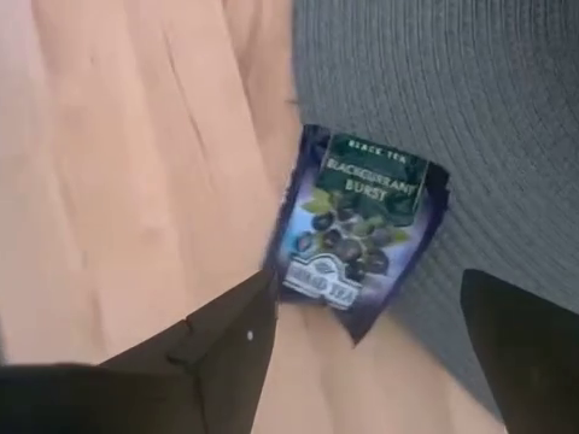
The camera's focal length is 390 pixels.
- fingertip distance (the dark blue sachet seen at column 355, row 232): 0.040 meters.
